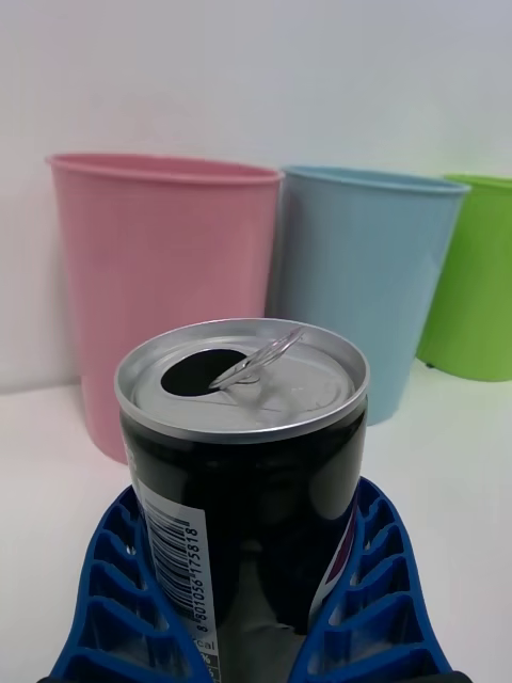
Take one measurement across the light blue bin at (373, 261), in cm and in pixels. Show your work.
True size ≈ 14.2 cm
Edges: (277, 258), (428, 308)
Apparent size = sqrt((428 - 277)^2 + (308 - 258)^2) = 159 px
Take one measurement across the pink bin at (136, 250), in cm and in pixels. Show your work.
True size ≈ 14.4 cm
Edges: (72, 310), (267, 282)
Apparent size = sqrt((267 - 72)^2 + (310 - 282)^2) = 197 px
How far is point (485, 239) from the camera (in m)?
0.451
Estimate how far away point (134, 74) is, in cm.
34.5
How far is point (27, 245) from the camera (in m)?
0.364
